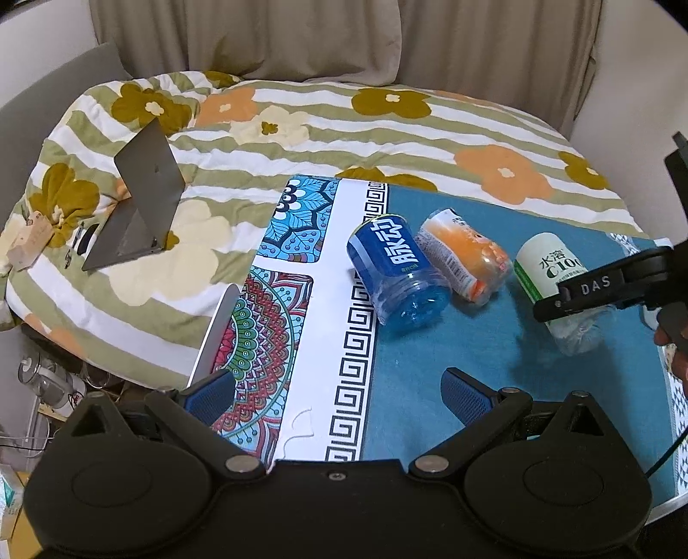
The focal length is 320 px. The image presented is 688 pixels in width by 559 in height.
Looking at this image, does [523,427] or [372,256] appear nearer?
[523,427]

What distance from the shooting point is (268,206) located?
641 millimetres

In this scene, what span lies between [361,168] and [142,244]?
53.0 centimetres

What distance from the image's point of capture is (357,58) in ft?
3.377

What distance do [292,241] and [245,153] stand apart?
1.851ft

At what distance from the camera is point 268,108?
3.024 feet

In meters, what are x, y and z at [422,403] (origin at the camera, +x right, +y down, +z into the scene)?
(0.069, 0.085, 0.243)

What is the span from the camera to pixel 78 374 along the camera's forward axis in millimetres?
830

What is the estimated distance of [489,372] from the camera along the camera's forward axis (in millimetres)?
257

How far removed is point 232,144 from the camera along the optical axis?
30.98 inches

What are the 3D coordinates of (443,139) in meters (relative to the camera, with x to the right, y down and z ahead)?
(0.309, -0.462, 0.814)

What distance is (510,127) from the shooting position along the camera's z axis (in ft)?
2.945

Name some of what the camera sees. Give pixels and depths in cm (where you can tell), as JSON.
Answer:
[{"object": "floral striped quilt", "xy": [301, 121], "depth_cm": 87.9}, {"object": "blue cup", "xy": [396, 271], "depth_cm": 24.2}, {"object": "half-open grey laptop", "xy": [142, 198], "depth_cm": 49.8}, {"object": "green cup", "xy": [555, 280]}]

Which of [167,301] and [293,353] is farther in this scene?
[167,301]

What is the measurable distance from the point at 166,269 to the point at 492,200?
73.0cm

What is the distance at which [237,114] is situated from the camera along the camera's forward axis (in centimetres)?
91.4

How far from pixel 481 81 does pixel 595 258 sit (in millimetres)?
1203

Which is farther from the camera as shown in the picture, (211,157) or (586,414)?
(211,157)
